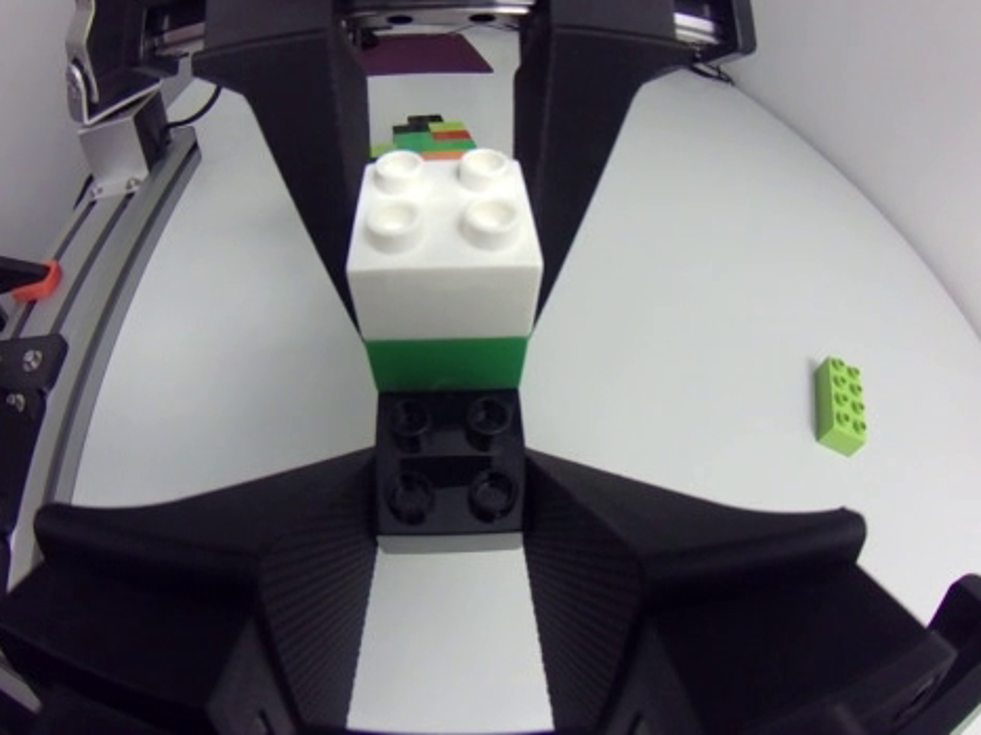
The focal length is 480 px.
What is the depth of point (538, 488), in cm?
8.2
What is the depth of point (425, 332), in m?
0.085
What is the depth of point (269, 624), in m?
0.038
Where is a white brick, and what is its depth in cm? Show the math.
Location: (446, 255)
Edge pixels: (351, 247), (536, 242)
Span in pixels = √((536 − 351)² + (247 − 242)²) = 185 px
Real span ≈ 3.0 cm
Depth = focal length × real span ÷ span in pixels = 480 × 3.0 ÷ 185 = 7.8 cm
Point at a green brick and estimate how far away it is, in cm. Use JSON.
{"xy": [843, 427], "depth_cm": 21.7}
